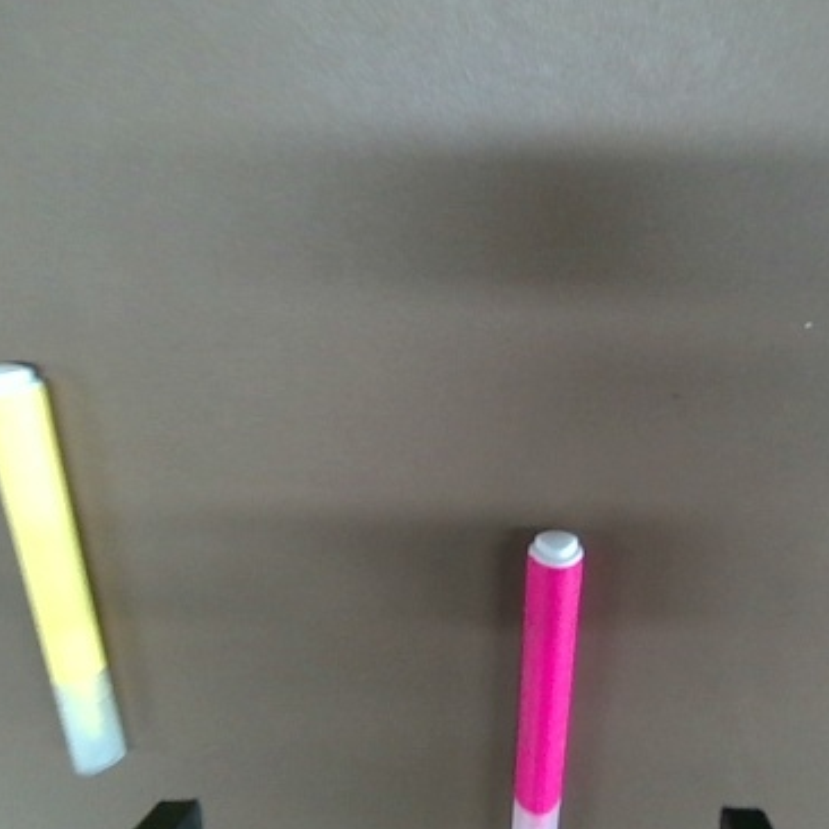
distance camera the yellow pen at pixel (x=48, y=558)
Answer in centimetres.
25.6 cm.
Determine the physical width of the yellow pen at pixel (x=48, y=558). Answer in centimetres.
1.8 cm.
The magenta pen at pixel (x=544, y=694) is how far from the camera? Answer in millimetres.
267 mm.
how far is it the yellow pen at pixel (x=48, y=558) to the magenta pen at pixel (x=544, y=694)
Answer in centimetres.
15.2 cm.
